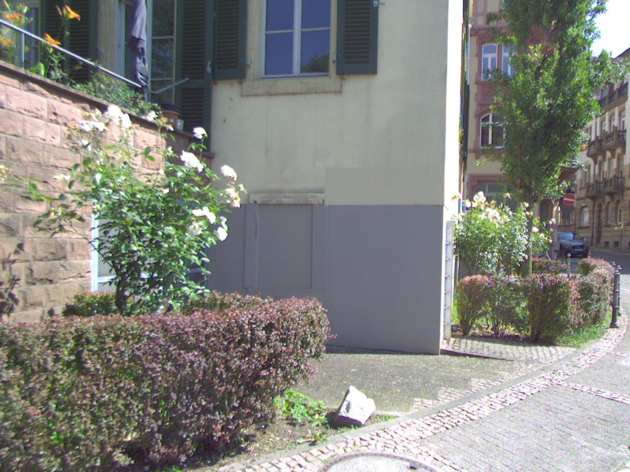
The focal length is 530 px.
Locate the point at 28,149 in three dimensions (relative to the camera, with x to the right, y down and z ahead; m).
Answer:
(-2.16, -0.63, 4.18)

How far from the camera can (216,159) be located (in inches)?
274

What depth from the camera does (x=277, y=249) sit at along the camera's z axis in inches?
265

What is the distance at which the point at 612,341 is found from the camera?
6915mm

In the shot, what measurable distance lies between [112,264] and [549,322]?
5563mm

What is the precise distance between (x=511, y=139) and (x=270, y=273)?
743cm

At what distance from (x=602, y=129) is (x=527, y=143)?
125ft

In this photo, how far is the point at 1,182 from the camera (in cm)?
393

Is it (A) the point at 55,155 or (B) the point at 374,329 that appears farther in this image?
(B) the point at 374,329

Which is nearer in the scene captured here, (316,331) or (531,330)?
(316,331)

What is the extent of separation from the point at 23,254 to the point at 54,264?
1.00ft

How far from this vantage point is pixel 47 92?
4410 millimetres

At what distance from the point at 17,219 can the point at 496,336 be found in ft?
18.8

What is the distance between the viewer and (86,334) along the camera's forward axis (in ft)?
15.0

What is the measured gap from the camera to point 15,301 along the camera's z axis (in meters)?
4.06

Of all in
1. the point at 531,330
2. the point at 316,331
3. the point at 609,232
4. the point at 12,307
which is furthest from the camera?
the point at 609,232

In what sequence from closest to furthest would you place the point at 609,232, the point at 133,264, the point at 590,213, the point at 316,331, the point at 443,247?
the point at 133,264, the point at 443,247, the point at 316,331, the point at 609,232, the point at 590,213

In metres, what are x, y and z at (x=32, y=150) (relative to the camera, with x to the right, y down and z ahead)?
(-2.15, -0.63, 4.22)

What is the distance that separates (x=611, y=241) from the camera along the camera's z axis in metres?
41.2

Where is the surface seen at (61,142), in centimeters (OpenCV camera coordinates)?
(-208, -75, 454)

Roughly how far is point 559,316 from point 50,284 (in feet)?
19.4

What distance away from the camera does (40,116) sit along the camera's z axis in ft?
14.2

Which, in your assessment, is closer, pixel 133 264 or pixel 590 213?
pixel 133 264
